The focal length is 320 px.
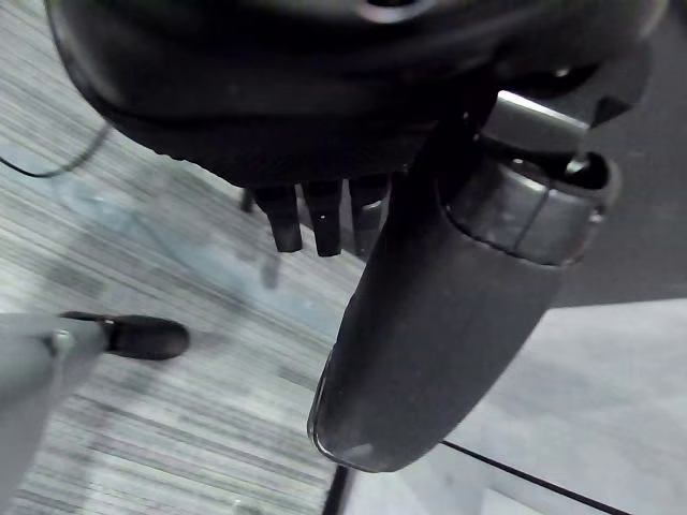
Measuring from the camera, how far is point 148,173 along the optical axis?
59.4 cm

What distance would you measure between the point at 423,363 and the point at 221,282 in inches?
24.72

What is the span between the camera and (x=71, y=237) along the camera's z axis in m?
0.529

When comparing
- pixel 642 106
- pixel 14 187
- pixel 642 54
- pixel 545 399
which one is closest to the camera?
pixel 642 54

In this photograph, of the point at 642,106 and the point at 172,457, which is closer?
the point at 642,106

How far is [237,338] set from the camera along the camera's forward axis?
632 mm

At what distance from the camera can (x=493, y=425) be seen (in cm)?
46.3

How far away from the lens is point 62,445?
1.609ft

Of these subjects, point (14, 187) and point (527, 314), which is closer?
point (527, 314)

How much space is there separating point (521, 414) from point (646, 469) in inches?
5.69

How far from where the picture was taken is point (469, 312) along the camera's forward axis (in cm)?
6.1

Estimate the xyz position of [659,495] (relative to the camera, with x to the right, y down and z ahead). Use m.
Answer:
(0.273, 0.205, 0.289)

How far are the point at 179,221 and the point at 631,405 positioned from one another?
2.364 feet

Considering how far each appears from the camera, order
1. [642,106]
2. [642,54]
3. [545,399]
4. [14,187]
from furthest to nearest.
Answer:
[14,187] > [545,399] > [642,106] > [642,54]

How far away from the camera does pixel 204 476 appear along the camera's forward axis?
0.575m

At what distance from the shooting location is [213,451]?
1.926 feet

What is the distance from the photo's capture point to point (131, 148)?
587mm

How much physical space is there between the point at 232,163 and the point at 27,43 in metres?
0.785

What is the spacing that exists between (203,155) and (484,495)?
20.11 inches

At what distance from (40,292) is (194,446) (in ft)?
1.163

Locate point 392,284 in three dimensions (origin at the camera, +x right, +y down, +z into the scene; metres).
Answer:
(0.006, 0.003, 0.063)

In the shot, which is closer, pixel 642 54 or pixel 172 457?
pixel 642 54

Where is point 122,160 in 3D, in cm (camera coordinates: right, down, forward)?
(-42.2, -19.6, 57.7)
